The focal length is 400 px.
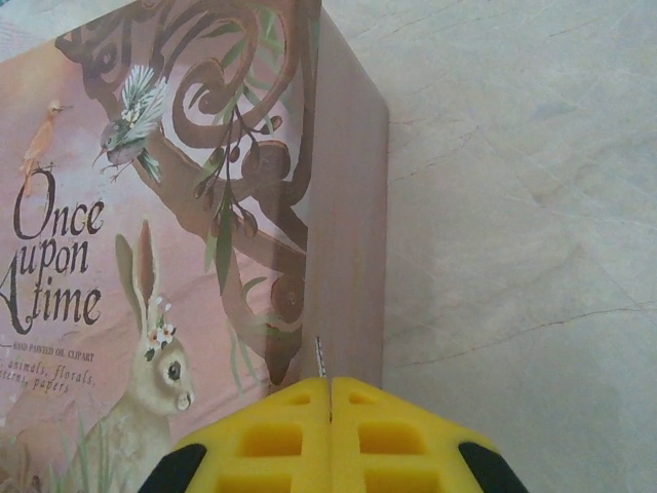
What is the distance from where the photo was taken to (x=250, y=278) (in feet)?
0.313

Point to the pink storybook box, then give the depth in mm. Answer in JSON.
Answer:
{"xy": [154, 206], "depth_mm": 111}

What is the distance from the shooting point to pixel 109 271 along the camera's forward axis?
115mm

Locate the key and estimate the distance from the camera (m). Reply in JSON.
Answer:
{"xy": [320, 357], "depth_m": 0.108}

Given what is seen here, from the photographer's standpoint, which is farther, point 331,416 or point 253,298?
point 253,298

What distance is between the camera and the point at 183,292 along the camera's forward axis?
103 mm

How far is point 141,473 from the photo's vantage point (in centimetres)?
10.1

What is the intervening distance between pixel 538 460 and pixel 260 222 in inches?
4.77

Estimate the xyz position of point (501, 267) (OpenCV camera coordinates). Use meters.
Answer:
(0.066, 0.007, 0.148)

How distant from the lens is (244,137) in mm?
101

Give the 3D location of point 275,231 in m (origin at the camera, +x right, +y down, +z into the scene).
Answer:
(-0.011, -0.004, 0.096)

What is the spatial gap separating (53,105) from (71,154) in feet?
0.081

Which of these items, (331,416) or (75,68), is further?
(75,68)

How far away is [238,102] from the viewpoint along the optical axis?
0.103m

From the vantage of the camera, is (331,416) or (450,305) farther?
(450,305)

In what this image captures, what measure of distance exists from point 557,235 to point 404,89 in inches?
3.50

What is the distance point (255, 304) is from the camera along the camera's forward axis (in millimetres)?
94

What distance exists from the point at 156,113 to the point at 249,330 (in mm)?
69

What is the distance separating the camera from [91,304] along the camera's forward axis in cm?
11.7
